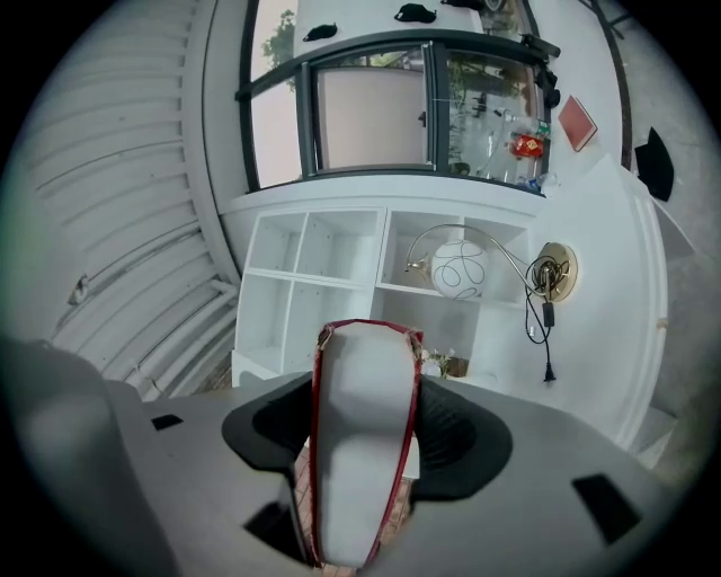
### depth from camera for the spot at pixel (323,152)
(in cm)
Its depth is about 116.3 cm.

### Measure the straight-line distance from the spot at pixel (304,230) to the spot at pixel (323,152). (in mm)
Around 948 mm, point to point.

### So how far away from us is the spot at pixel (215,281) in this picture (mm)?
The spot at pixel (215,281) sits about 1543 mm away.

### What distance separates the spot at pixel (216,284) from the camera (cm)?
Somewhere near 150.6 cm.

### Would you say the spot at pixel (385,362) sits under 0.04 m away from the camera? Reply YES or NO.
NO.

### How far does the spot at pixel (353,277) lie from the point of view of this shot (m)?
0.934 m.

